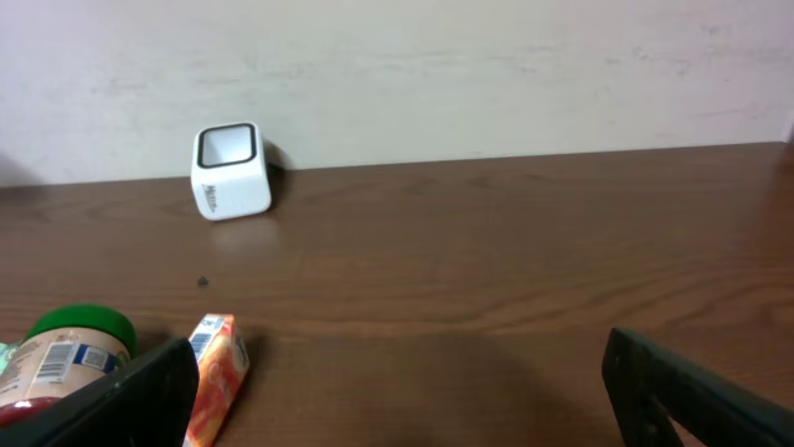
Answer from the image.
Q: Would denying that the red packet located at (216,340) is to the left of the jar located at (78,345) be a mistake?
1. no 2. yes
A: 1. no
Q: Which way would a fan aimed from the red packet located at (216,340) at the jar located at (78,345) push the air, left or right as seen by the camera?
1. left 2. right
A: 1. left
